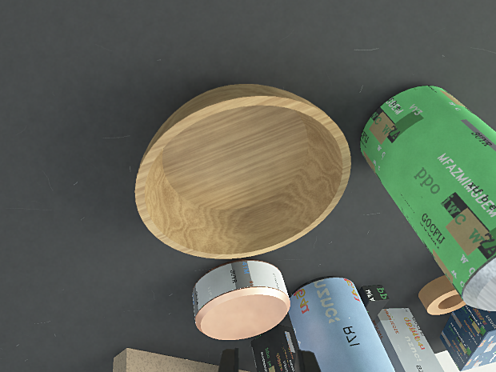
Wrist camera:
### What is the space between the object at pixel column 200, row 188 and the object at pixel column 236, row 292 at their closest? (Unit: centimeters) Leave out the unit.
5.2

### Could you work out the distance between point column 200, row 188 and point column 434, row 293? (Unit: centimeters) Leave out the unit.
31.8

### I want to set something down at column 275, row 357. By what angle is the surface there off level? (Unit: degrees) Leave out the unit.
90

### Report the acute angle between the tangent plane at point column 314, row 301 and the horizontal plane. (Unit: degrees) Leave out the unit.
90

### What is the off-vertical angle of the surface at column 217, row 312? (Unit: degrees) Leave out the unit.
90

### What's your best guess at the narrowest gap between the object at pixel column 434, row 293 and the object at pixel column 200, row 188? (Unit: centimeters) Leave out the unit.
25.2

